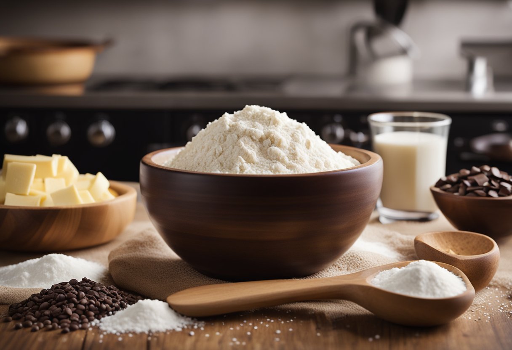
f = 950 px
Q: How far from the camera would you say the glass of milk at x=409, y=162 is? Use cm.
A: 96.1
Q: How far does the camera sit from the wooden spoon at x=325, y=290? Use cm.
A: 70.2
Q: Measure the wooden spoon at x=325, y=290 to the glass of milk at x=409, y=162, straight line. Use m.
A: 0.295
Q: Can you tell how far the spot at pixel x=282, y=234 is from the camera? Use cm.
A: 72.1
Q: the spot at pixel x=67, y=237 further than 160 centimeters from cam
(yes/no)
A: no
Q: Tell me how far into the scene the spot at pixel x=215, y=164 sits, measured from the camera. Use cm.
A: 75.1
